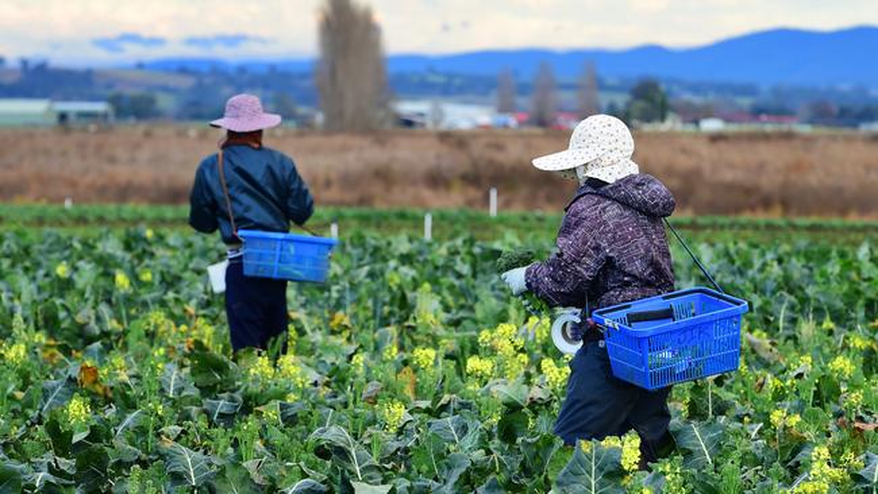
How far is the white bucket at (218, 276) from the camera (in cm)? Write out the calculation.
Endpoints: (221, 261), (218, 293)
Real size ~ 20.7 cm
Size in pixels = sqrt((221 - 218)**2 + (293 - 261)**2) = 32 px
Focal length ~ 2820 px
Depth = focal length * real size / size in pixels = 2820 * 20.7 / 32 = 1824.2 cm
